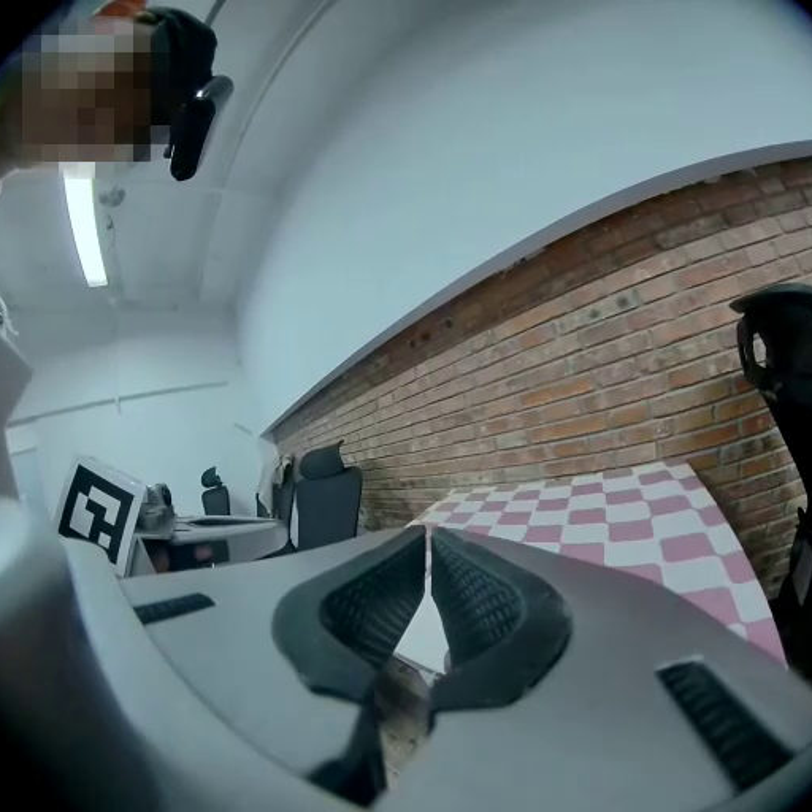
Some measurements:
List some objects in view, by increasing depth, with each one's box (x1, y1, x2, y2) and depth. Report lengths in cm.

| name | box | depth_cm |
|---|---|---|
| black office chair | [297, 441, 363, 550] | 107.2 |
| black office chair | [263, 462, 297, 560] | 143.7 |
| black office chair | [201, 466, 230, 515] | 165.5 |

